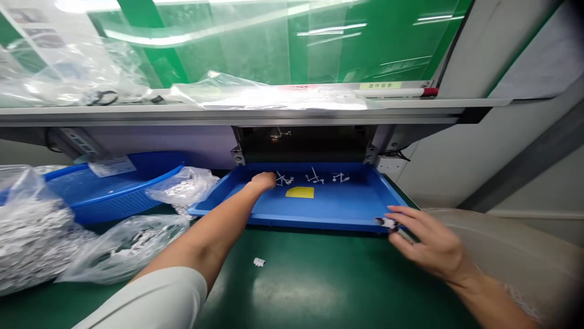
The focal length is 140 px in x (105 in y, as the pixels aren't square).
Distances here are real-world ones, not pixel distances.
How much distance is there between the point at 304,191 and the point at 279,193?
0.09 metres

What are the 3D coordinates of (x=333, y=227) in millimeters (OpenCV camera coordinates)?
(89, 213, 368)

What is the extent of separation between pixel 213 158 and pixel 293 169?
34.8 cm

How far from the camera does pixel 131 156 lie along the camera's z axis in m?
0.61

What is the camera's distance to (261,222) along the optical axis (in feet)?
1.21

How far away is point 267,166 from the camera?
27.89 inches

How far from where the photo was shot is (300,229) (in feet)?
1.25

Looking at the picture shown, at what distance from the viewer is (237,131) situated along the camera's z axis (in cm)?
61.6

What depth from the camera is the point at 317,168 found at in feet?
2.25

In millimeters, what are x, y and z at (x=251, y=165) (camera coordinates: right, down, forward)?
(-228, 10, 707)

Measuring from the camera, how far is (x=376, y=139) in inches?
22.00

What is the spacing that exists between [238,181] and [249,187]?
24.6cm

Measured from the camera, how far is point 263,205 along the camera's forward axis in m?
0.46

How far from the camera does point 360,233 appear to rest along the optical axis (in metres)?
0.37

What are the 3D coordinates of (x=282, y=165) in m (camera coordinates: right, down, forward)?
(-0.073, 0.010, 0.705)
